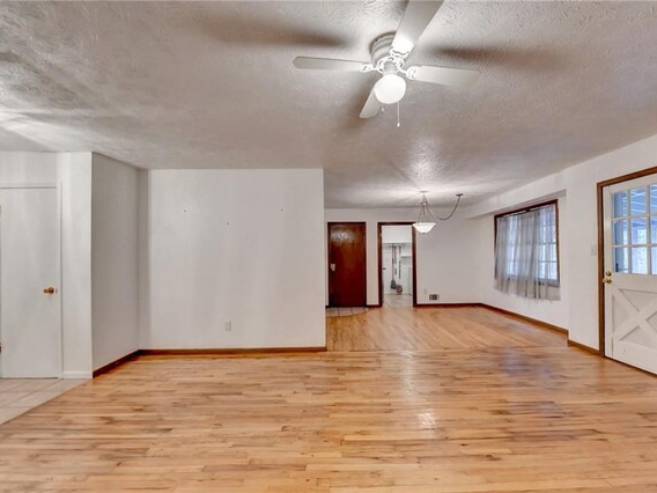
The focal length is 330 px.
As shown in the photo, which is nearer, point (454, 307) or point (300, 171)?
point (300, 171)

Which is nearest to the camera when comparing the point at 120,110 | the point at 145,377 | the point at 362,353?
the point at 120,110

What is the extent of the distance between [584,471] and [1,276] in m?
5.18

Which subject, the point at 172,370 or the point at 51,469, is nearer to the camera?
the point at 51,469

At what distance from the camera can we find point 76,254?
3.44 meters

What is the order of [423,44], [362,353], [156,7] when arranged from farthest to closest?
[362,353] > [423,44] > [156,7]

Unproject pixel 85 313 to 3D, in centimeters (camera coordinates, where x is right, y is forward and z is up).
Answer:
(-255, 342, -70)

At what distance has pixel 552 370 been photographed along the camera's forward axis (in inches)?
134

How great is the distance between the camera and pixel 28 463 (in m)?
2.00

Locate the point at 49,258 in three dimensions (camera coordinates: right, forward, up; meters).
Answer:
(-2.92, 3.43, -0.13)

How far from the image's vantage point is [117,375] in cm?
347

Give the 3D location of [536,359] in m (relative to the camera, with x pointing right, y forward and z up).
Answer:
(2.41, 3.76, -1.31)

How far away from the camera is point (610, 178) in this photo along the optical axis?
12.0 ft

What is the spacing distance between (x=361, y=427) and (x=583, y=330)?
136 inches

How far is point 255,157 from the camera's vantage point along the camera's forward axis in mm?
3713

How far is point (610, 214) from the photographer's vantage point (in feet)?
12.2

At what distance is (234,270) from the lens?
4.23m

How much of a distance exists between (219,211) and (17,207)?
1994mm

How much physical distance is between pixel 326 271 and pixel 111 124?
18.0 ft

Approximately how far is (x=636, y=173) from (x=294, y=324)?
411 cm

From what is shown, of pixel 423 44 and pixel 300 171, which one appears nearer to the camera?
pixel 423 44

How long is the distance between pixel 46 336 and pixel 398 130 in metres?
4.12

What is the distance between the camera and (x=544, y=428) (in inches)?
90.0
